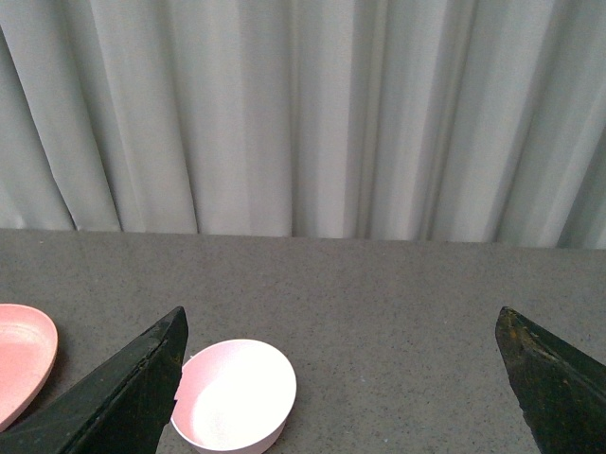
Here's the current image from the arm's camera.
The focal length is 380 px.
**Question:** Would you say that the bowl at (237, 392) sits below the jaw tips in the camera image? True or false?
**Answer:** true

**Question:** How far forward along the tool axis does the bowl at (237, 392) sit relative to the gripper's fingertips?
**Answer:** 0.191 m

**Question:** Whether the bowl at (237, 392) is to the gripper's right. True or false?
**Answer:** false

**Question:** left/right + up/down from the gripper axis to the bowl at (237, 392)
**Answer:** 0.081 m left, then 0.288 m down

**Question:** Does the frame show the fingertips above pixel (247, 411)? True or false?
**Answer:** true

